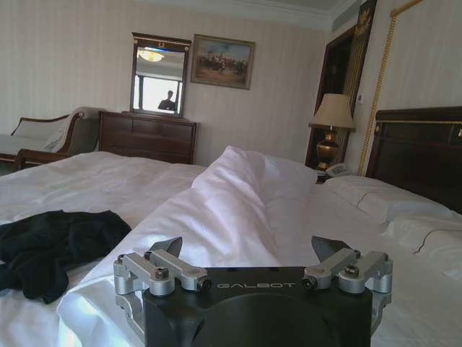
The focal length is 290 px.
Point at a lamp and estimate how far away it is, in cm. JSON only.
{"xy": [334, 113], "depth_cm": 252.0}
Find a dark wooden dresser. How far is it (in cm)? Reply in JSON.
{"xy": [164, 139], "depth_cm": 339.5}
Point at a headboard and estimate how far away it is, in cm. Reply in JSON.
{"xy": [416, 155], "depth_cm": 176.1}
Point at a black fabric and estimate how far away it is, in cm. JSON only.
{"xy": [42, 245], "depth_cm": 60.4}
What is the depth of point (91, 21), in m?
3.518
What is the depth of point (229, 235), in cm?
39.8
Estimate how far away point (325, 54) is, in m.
3.618
